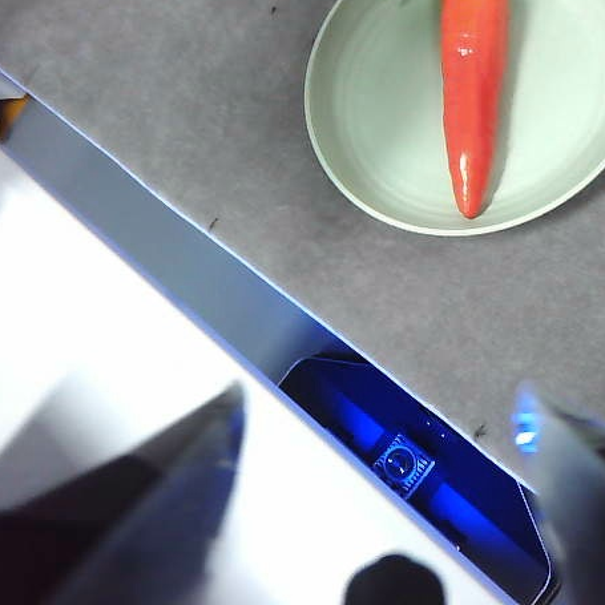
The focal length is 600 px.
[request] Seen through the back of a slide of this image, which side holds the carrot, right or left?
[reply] left
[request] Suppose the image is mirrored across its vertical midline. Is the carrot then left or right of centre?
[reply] left
